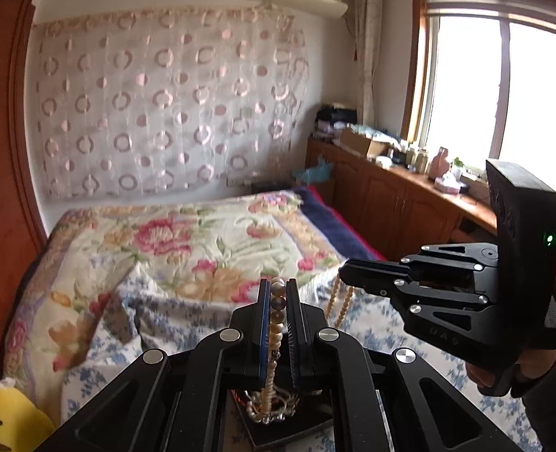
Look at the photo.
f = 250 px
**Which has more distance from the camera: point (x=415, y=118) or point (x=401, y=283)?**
point (x=415, y=118)

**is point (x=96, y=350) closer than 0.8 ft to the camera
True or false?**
False

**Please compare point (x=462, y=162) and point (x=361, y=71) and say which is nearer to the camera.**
point (x=462, y=162)

